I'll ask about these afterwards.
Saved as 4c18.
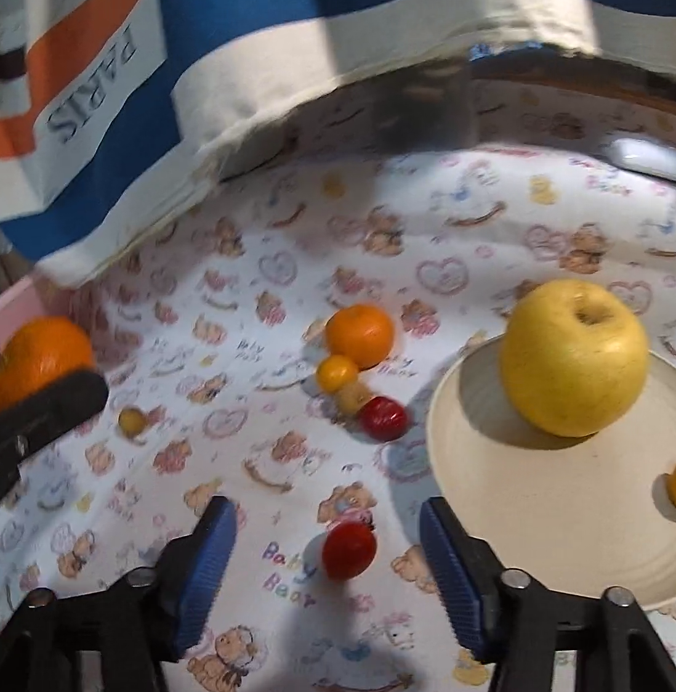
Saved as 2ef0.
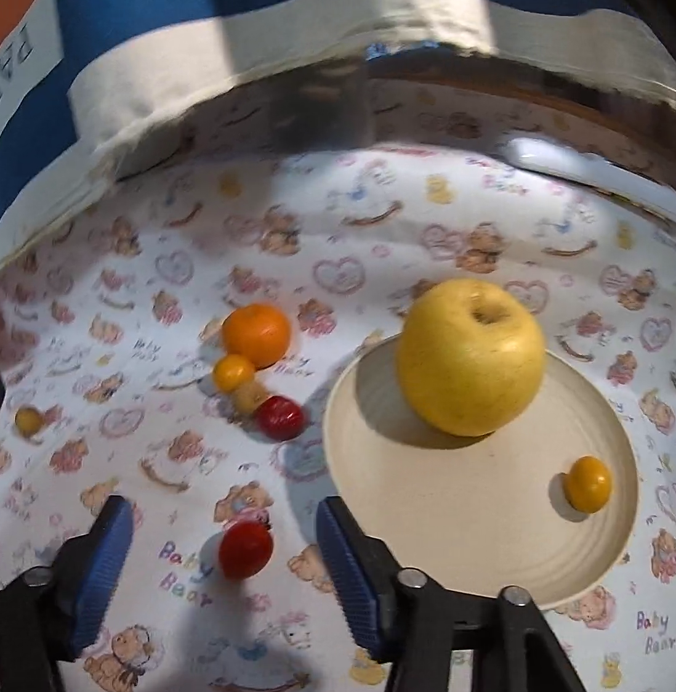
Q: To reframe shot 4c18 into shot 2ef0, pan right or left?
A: right
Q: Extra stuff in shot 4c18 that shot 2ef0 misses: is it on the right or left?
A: left
